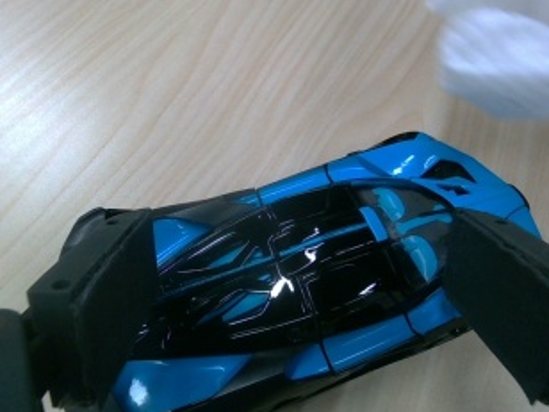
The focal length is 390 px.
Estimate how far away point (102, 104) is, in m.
0.187
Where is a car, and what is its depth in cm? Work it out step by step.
Position in the image: (302, 261)
Endpoints: (284, 179), (345, 380)
Size in the image = sqrt((345 - 284)^2 + (380 - 179)^2) = 210 px
Real size ≈ 6.2 cm
Distance from the camera = focal length * real size / size in the image = 390 * 6.2 / 210 = 11.5 cm
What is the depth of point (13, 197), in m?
0.160
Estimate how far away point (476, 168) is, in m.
0.125
